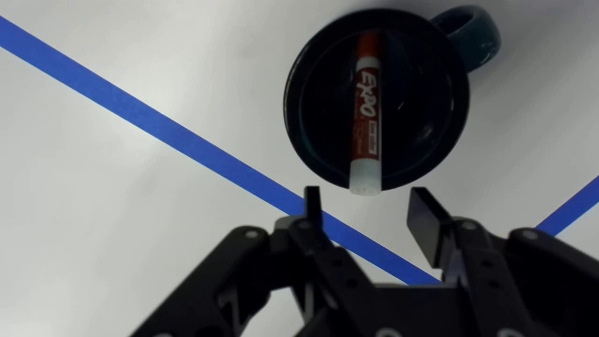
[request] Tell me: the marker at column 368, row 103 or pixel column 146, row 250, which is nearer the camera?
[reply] The marker at column 368, row 103
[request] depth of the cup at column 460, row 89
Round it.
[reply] ~18 cm
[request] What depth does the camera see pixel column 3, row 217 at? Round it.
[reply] ~35 cm
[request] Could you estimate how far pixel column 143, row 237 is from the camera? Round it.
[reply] ~35 cm
